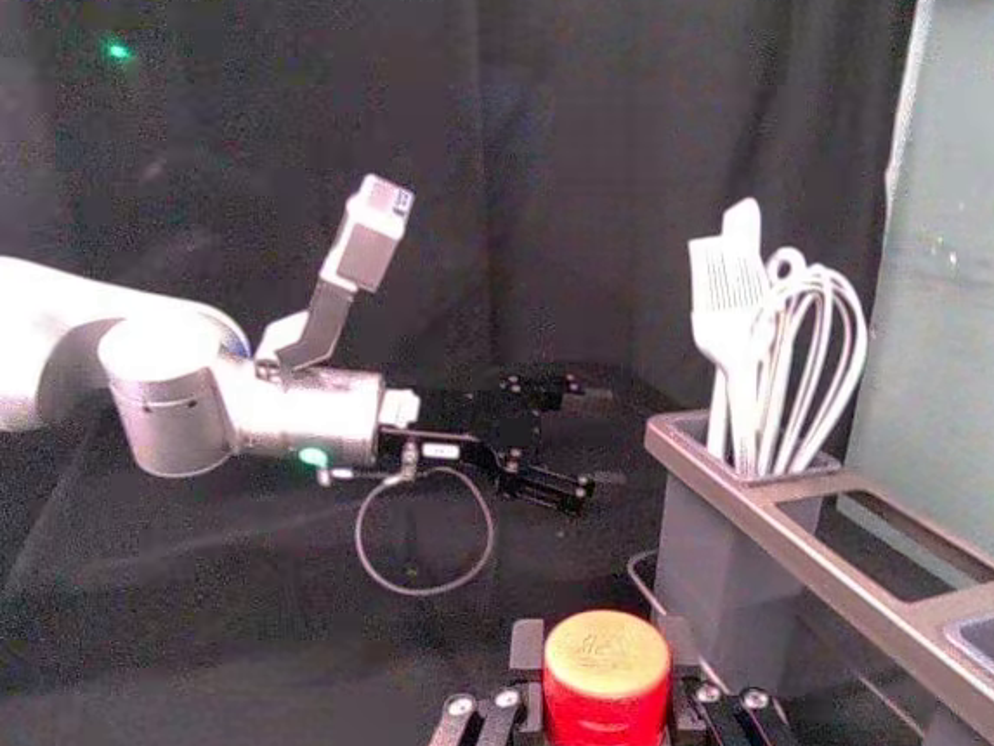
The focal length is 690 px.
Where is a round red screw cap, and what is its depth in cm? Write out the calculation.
Location: (606, 689)
Opposite edges: (543, 689), (670, 689)
Apparent size = 670 − 543 = 127 px
True size ≈ 2.4 cm
Depth = focal length × true size / apparent size = 690 × 2.4 / 127 = 13.0 cm
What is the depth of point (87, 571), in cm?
44.6
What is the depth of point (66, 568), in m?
0.45
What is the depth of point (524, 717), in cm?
13.1
